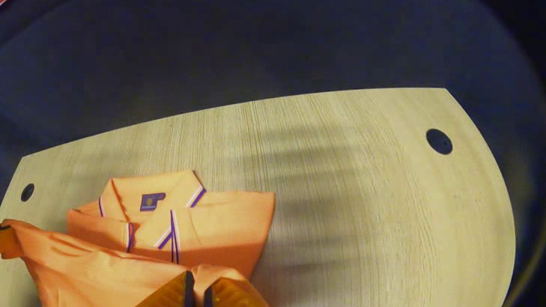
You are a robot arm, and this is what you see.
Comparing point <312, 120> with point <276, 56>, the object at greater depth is point <312, 120>.
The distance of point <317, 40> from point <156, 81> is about 0.251 m.
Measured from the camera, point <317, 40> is 0.305 m away.
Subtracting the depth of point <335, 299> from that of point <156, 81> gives 0.119 m.
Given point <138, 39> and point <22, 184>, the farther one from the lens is point <22, 184>.
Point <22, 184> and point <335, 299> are 0.671 m apart.
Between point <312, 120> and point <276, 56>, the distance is 0.124 m.
